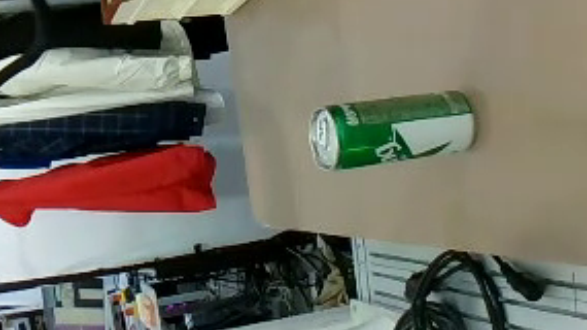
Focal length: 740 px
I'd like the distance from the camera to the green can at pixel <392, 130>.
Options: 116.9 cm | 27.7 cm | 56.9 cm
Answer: 56.9 cm
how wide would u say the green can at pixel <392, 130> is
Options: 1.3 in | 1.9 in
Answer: 1.9 in
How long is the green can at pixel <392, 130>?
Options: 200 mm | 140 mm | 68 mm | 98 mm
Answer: 140 mm
